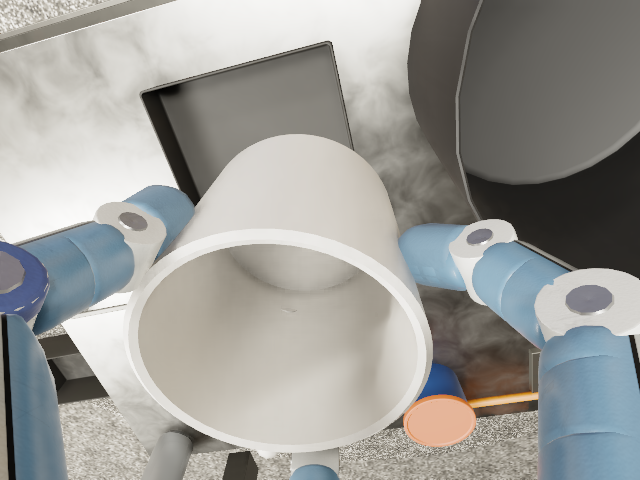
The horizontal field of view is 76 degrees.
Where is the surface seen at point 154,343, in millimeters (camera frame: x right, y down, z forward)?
(-50, 31, 123)

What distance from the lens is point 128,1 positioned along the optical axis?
529 millimetres

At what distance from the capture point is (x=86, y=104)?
0.548m

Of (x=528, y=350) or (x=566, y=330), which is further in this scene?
(x=528, y=350)

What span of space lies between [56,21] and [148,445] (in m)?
0.816

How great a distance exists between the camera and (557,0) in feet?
1.537

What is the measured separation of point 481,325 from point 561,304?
2.232ft

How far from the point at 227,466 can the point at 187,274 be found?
865 mm

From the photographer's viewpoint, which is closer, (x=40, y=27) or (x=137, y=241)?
(x=137, y=241)

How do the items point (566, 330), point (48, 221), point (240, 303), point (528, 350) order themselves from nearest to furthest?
point (566, 330) → point (240, 303) → point (48, 221) → point (528, 350)

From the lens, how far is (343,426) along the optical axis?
134 mm

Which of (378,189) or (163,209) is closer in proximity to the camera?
(163,209)

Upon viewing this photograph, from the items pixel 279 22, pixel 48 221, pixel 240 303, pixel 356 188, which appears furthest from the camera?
pixel 48 221

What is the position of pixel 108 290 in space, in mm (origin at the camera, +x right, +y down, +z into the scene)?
(-45, 11, 87)

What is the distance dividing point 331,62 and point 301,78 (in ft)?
0.140

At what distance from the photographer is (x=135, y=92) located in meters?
0.538

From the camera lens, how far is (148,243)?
9.3 centimetres

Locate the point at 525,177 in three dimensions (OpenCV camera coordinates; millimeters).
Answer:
(287, -87, 567)

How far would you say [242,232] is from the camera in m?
0.093

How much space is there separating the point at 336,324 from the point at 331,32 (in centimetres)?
43.4

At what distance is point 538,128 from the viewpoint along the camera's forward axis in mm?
536

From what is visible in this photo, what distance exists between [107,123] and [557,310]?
0.616 meters

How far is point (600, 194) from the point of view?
1.637ft
